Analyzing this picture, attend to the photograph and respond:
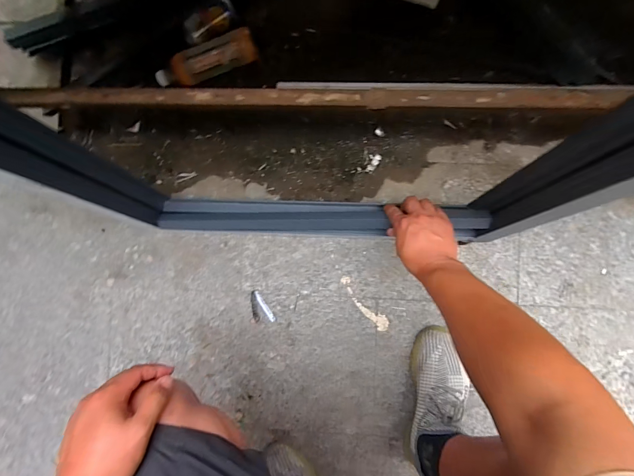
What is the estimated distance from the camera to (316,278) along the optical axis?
71.4 cm

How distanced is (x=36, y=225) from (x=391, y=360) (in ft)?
2.83

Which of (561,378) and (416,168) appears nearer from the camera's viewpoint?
(561,378)

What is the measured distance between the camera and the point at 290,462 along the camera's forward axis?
67.6 centimetres

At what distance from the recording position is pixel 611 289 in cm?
67.7

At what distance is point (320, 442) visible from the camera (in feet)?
2.32

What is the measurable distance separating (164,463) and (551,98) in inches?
27.92

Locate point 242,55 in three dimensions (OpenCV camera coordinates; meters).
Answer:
(-0.156, -0.381, 0.681)

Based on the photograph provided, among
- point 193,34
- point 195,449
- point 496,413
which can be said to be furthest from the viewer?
point 193,34

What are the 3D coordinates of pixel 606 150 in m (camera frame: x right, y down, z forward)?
(0.318, -0.096, 0.357)

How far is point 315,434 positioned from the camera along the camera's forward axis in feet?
2.33

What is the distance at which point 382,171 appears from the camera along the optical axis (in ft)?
2.33

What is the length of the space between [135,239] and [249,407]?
1.485ft

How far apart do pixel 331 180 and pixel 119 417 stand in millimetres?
545

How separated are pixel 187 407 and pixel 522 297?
0.66 metres

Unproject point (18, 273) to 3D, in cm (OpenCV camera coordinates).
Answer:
(-69.7, 8.2, 76.0)

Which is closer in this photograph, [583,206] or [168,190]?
[583,206]

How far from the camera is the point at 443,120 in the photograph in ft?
2.31

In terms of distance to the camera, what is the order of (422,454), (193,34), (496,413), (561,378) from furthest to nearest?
1. (193,34)
2. (422,454)
3. (496,413)
4. (561,378)

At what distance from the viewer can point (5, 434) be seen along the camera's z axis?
0.75m

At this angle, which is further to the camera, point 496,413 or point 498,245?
point 498,245

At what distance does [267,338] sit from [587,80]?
33.27 inches

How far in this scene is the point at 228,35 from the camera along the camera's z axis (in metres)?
0.68
